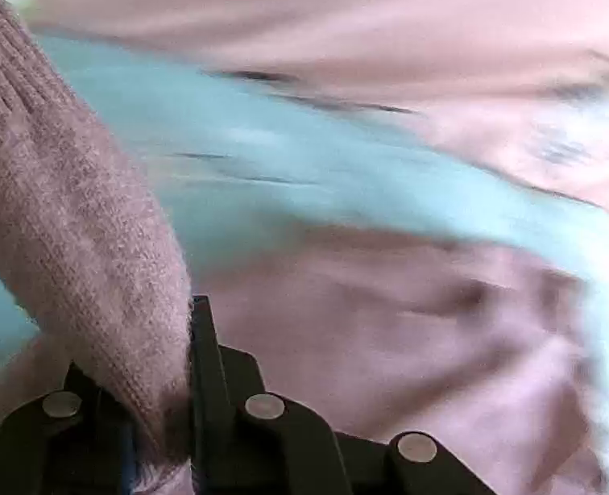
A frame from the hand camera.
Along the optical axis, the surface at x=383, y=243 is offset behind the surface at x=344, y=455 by 31.0 centimeters.
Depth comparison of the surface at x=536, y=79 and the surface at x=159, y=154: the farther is the surface at x=536, y=79.
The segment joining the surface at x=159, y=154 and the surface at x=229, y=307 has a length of 11.4 centimeters.
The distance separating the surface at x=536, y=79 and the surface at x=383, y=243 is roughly 24.4 centimeters.
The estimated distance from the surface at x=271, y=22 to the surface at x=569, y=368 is 38.3 centimeters.
